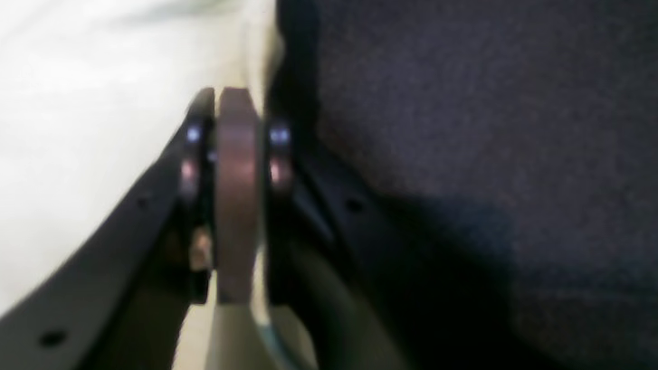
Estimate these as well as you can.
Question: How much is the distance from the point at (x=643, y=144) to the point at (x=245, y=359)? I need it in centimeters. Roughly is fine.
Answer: 11 centimeters.

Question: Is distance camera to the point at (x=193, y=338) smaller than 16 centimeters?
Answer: Yes.

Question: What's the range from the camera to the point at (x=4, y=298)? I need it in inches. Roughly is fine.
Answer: 5 inches.

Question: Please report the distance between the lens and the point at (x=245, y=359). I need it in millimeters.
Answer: 127 millimeters.

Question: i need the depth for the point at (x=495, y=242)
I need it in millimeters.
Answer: 131 millimeters.

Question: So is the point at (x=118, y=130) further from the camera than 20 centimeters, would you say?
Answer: No.

